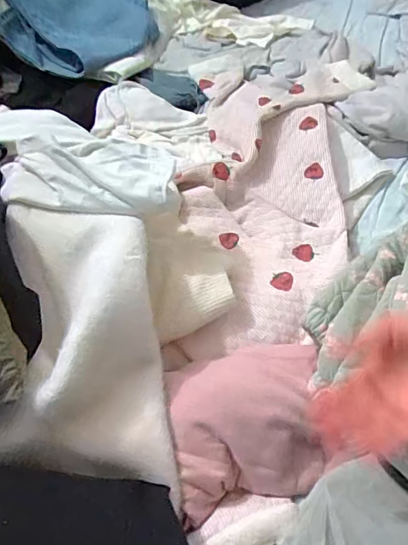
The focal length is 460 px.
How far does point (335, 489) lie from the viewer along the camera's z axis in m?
0.476

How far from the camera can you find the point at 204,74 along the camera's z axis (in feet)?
3.085

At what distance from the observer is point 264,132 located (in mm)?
772

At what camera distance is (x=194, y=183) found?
0.735 metres

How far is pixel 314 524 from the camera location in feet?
1.499

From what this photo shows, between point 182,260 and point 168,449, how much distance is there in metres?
0.250

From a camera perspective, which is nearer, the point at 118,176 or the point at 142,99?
the point at 118,176

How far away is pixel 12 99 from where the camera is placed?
922mm

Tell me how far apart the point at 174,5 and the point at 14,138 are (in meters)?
0.647

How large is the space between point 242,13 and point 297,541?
1036 mm

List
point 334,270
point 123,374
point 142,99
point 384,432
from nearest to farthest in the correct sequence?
point 384,432, point 123,374, point 334,270, point 142,99

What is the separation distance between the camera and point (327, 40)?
983 millimetres

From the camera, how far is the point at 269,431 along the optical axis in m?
0.514

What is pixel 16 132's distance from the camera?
61.9 cm

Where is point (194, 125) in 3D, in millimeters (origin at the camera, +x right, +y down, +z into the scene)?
(-17, -274, 856)

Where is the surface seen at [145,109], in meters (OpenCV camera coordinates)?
(-0.107, -0.298, 0.844)

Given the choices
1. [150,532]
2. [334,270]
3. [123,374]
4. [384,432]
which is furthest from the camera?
[334,270]

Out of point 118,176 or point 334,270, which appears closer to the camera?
point 118,176

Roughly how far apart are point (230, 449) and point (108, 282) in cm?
22.3

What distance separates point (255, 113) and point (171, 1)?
18.51 inches

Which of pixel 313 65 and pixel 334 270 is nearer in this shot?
pixel 334 270

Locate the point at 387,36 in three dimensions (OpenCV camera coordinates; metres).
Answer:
(0.413, -0.530, 1.012)

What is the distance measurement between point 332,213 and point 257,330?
251 mm
